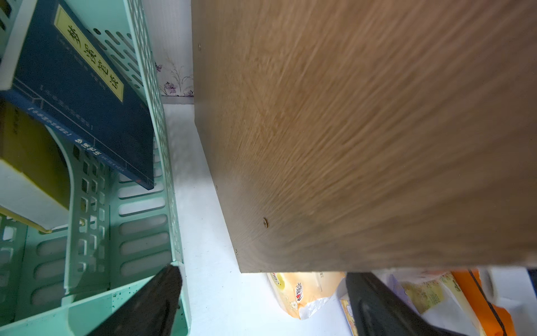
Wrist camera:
Q: If I want the fingers aimed exactly at the green rack at (x=71, y=272), how do I shift them without going forward? I need it in inches. Roughly is fine. Positive means right and down.
A: (-7, 2)
